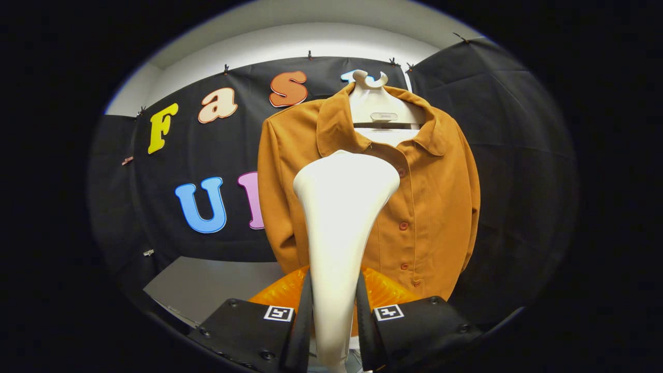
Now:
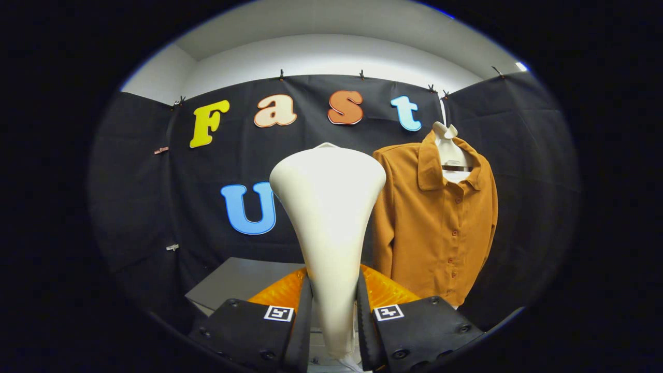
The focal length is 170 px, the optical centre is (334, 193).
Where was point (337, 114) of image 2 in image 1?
[279, 97]
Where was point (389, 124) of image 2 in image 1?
hidden
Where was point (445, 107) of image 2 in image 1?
[410, 79]
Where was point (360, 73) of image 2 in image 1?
[308, 54]
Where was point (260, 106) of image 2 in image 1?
[204, 103]
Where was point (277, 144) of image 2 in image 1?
[220, 137]
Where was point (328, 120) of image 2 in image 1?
[270, 105]
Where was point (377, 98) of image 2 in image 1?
[325, 75]
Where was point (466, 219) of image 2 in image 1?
[423, 202]
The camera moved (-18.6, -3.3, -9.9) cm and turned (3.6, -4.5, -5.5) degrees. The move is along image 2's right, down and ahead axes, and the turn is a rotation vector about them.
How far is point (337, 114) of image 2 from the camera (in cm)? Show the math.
Same point in image 1: (279, 97)
Lens distortion: too large to triangulate
Depth ≈ 83.5 cm
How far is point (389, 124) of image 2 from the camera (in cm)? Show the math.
Same point in image 1: hidden, so can't triangulate
Depth ≈ 89.4 cm
